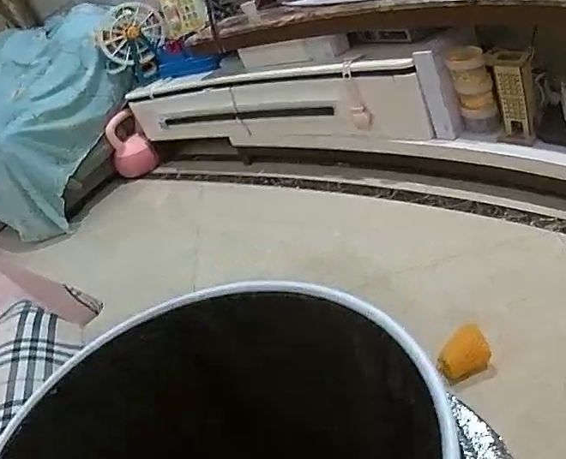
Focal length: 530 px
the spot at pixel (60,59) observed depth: 1.82 m
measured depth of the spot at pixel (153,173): 1.97 m
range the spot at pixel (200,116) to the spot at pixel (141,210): 0.37 m
